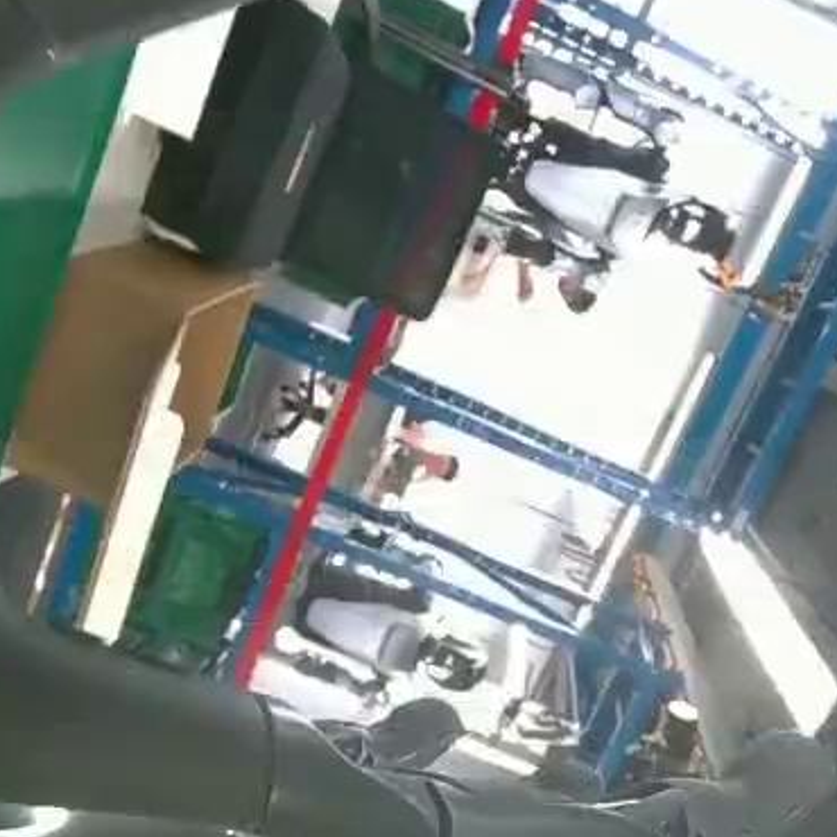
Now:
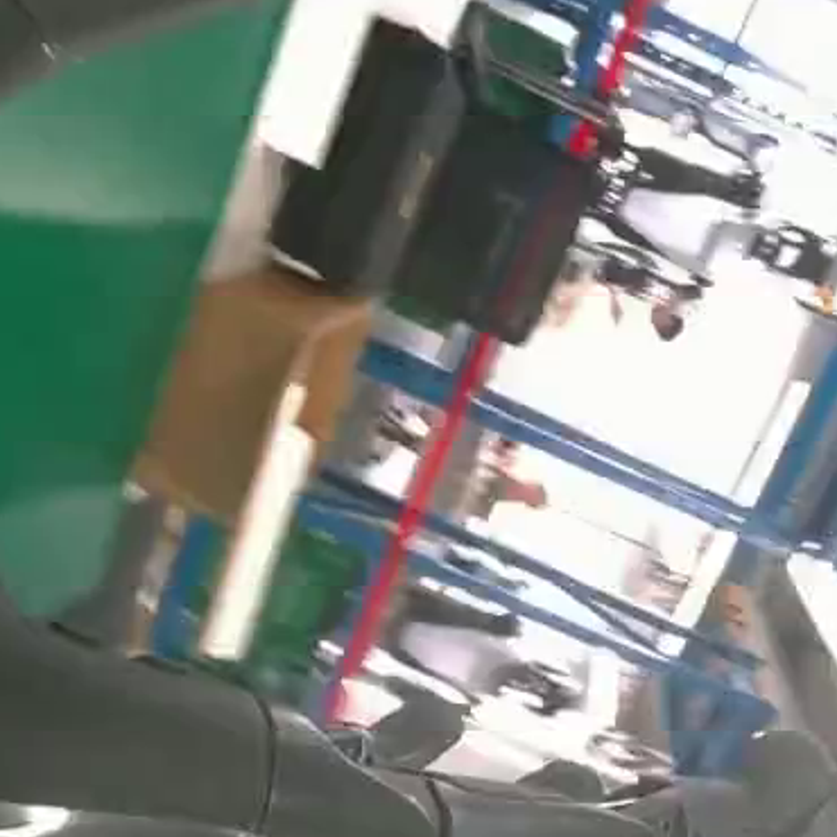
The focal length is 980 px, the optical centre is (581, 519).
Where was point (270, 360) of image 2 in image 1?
[146, 337]
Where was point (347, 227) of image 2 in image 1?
[228, 199]
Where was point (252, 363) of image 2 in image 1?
[127, 340]
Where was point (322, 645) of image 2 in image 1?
[230, 624]
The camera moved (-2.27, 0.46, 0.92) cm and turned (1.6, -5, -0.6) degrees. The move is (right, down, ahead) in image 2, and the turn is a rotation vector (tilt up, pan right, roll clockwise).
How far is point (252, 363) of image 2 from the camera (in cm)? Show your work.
Match in image 1: (127, 340)
Lens distortion: small
Corrected for the turn = (127, 340) rotated by (-1.6, 5, 0.6) degrees = (231, 370)
Parallax in x = 231 - 252 = -21 px
Pixels from centre = 231 - 581 = -350 px
Depth = (focal length * move right - pixels from centre * move ahead) / parallax = (980 * (-2.27) - (-350) * 0.92) / (-21) = (-2224.6 - (-322)) / (-21) = -1902.6 / (-21) = 90.6 cm
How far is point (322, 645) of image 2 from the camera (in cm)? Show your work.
Match in image 1: (230, 624)
Lens distortion: small
Corrected for the turn = (230, 624) rotated by (-1.6, 5, 0.6) degrees = (322, 645)
Parallax in x = 322 - 322 = 0 px, too small to triangulate
Depth ≈ 344.0 cm
